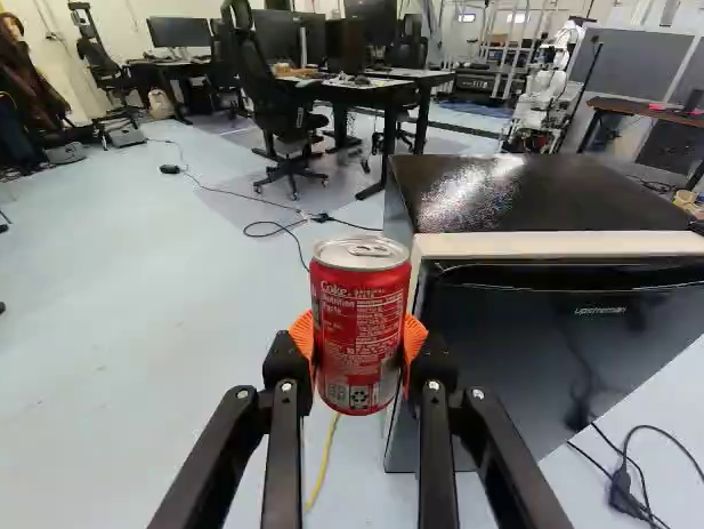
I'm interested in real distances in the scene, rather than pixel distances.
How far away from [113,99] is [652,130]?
7175 mm

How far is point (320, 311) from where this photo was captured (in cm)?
14.7

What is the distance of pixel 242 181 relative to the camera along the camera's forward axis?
252.9 centimetres

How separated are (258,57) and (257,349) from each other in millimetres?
1754

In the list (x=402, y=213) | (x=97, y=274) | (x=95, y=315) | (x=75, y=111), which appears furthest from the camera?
(x=75, y=111)

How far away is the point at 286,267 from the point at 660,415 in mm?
1712

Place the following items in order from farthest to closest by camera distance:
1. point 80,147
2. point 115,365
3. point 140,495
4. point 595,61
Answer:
point 80,147, point 595,61, point 115,365, point 140,495

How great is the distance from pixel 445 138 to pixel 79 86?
542.3cm

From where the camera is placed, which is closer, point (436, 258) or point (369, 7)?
point (436, 258)

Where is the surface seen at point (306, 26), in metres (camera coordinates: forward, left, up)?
(2.430, 0.393, 2.051)

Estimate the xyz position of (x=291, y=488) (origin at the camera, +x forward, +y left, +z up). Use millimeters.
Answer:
(85, 19, -72)

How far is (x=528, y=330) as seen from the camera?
1.200 ft

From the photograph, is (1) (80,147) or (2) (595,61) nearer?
(2) (595,61)

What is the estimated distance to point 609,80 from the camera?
2.490 meters

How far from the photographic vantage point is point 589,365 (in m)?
0.424

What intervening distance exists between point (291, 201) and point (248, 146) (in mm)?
1629

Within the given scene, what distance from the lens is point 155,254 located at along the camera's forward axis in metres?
1.658

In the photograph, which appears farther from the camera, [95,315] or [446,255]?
[95,315]

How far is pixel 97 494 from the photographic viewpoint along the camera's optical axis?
0.733 m

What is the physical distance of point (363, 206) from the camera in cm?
217.5

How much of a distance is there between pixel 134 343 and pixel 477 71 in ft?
20.998

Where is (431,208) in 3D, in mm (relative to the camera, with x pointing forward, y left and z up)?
(448, -131, 91)

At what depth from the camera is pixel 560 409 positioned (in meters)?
0.525
